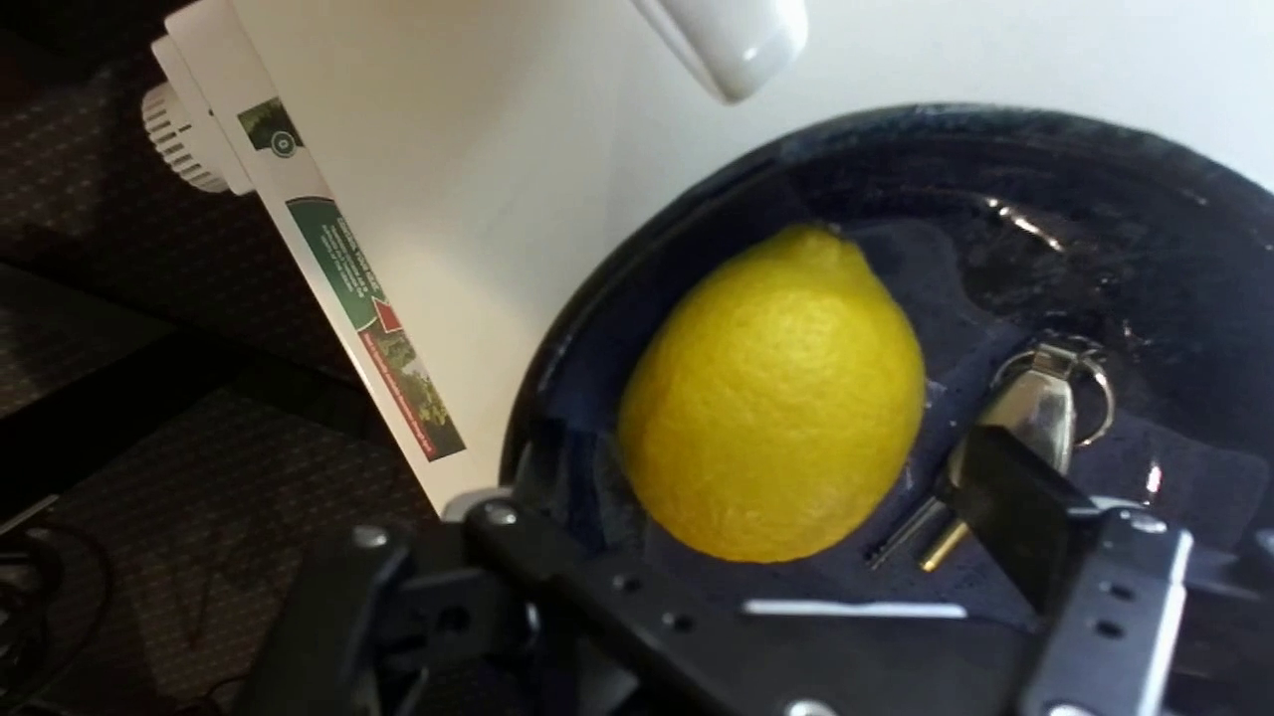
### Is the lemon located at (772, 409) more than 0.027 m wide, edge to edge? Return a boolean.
true

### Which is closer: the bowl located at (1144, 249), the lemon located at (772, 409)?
the lemon

